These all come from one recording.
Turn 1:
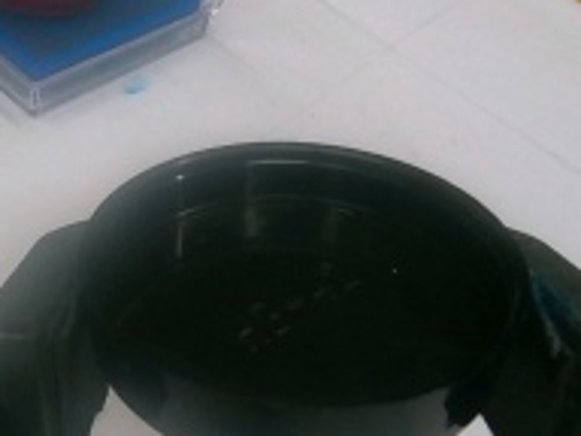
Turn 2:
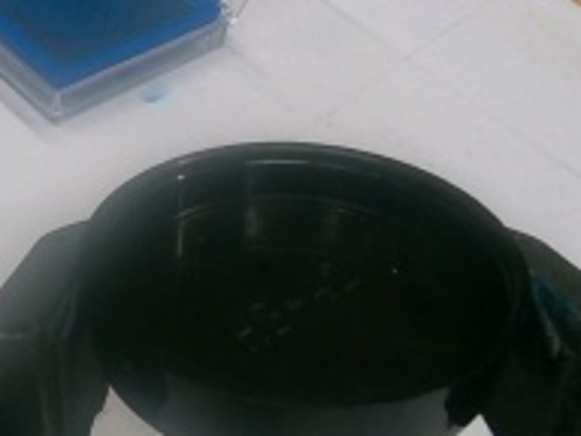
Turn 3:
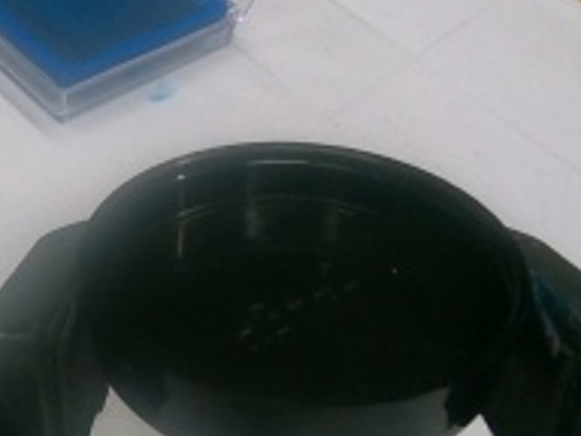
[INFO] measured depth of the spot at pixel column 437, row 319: 0.11m.
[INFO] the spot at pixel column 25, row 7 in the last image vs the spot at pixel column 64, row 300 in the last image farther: The spot at pixel column 25, row 7 in the last image.
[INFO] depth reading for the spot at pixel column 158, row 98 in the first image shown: 0.24m.
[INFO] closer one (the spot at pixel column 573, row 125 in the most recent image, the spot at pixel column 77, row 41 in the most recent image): The spot at pixel column 77, row 41 in the most recent image.
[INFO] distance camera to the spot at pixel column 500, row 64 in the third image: 0.32m.
